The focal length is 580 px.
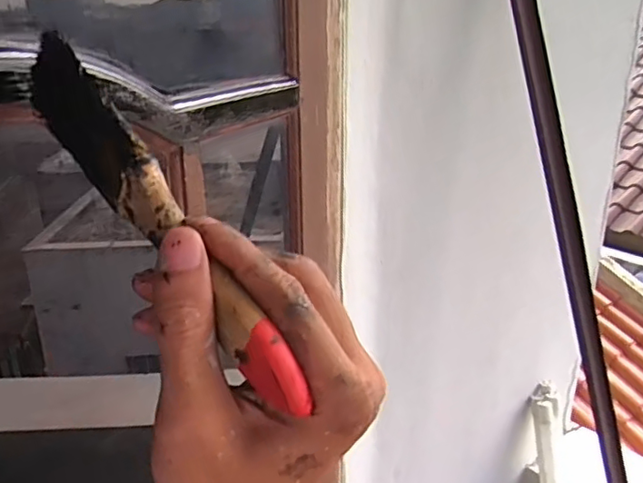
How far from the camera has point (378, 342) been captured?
765 millimetres

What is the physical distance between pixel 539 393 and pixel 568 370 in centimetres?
7.7

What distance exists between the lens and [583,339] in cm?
80.6

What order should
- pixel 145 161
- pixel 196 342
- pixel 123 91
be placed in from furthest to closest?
pixel 123 91 → pixel 145 161 → pixel 196 342

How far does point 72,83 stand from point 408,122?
57.5 cm

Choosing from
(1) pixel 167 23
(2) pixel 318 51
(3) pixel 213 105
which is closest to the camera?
(1) pixel 167 23

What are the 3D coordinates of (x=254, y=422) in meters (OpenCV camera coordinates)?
(-0.022, 0.060, 0.192)

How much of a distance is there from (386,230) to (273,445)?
57.9 cm

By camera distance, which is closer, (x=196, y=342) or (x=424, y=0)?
(x=196, y=342)

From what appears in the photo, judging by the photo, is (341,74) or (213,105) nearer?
(213,105)

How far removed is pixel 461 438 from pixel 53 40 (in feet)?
3.793

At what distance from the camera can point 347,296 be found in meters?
0.678

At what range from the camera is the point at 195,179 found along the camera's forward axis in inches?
14.43

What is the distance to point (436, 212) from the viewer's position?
0.834m

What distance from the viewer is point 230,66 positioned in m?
0.402

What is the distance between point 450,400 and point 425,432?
8.9 centimetres

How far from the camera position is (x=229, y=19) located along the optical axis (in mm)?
389

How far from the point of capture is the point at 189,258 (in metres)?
0.190

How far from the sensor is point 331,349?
7.57 inches

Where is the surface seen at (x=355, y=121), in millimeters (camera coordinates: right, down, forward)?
(38, -133, 641)

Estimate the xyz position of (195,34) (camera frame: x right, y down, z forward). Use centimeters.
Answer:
(-7.8, -12.9, 36.2)

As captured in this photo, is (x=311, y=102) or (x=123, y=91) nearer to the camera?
(x=123, y=91)

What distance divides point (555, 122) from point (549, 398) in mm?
618
